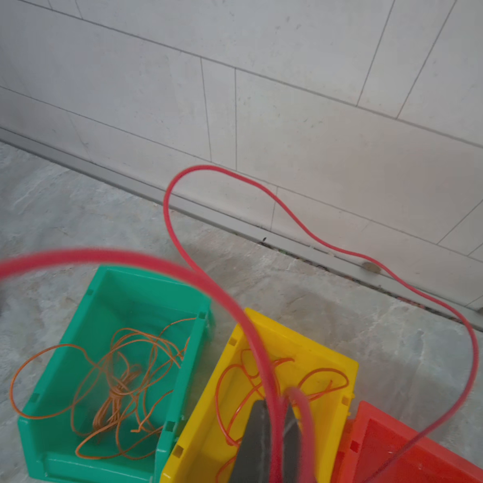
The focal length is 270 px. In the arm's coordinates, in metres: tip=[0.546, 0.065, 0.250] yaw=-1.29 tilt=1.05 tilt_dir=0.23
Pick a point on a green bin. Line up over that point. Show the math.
Green bin: pixel (137, 299)
Spot straight below the gripper: (251, 436)
Error right in the picture ≈ -0.144 m
Error up in the picture ≈ 0.128 m
Picture right, in the arm's axes = (cos(yaw), sin(yaw)) = (cos(-1.29), sin(-1.29)) = (0.277, -0.961)
Picture up, in the arm's axes = (-sin(yaw), cos(yaw)) = (0.961, 0.277)
Move = error right × picture right + error up × picture up = -0.144 × (0.277, -0.961) + 0.128 × (0.961, 0.277) = (0.083, 0.174) m
Goal = tip + move = (0.546, 0.065) + (0.083, 0.174) = (0.629, 0.239) m
Distance to move = √(0.083² + 0.174²) = 0.193 m
Already lined up (within 0.02 m)? 0.193 ≥ 0.02, so no
